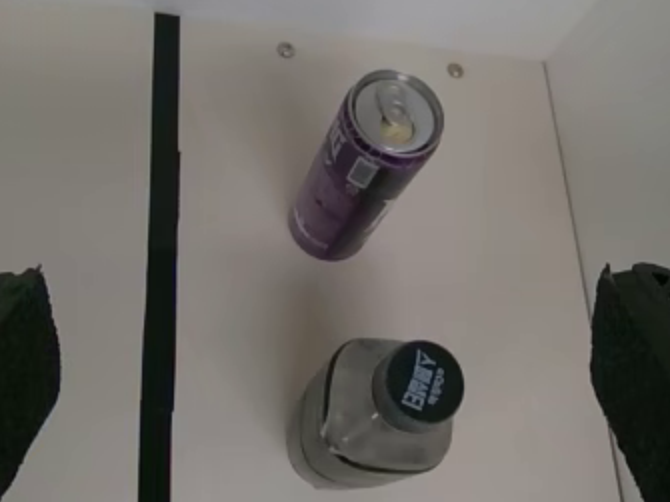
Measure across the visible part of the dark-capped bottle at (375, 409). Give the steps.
Physical span ≈ 7.5 cm
Edge pixels: (375, 339), (375, 485)
Apparent span = 485 − 339 = 146 px
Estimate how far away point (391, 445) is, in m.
0.371
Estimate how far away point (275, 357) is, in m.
0.508
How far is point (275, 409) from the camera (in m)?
0.495
